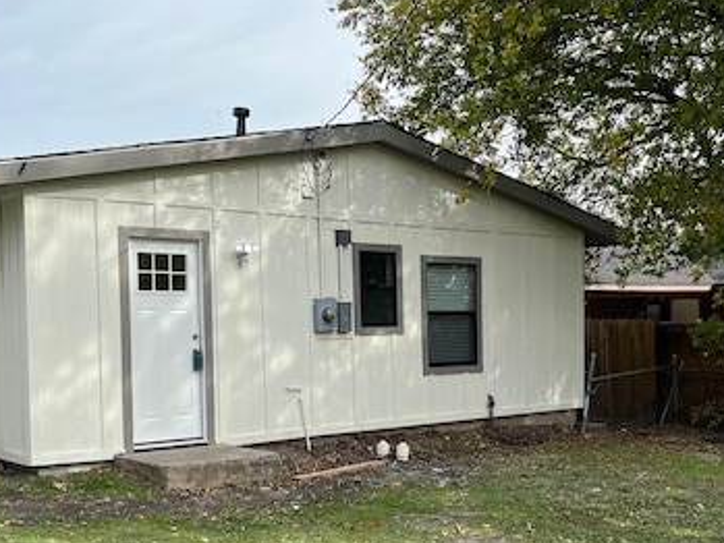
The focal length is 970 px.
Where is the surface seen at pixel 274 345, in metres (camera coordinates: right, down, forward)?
(-0.88, 0.75, 9.79)

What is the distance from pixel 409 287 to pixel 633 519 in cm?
465

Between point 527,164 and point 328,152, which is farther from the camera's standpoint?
point 527,164

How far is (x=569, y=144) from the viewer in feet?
43.1

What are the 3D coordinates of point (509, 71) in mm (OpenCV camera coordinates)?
(1716, -2315, 11517)

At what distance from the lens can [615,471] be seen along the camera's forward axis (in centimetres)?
899

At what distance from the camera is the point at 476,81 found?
12888 millimetres

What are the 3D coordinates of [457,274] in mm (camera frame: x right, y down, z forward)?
(1113, 42, 11327)

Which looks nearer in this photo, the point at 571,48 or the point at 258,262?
the point at 258,262

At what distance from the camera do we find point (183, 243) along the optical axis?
30.3ft

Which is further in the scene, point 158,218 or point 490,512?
point 158,218

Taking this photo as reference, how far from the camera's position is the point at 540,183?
13.7m

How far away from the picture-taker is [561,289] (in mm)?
12499

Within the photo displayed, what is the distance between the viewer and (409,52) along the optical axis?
43.1ft

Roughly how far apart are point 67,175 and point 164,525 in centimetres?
323

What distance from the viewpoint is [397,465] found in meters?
9.43

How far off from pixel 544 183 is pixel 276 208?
5.11 metres

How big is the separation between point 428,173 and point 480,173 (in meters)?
0.62

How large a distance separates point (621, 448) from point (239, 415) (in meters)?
4.35

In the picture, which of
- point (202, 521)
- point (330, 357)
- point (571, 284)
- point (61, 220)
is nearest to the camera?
point (202, 521)

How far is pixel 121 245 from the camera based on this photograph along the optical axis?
880 cm

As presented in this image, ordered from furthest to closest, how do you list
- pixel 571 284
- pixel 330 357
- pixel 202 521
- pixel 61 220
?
pixel 571 284 > pixel 330 357 > pixel 61 220 > pixel 202 521

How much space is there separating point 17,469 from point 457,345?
5.10 m
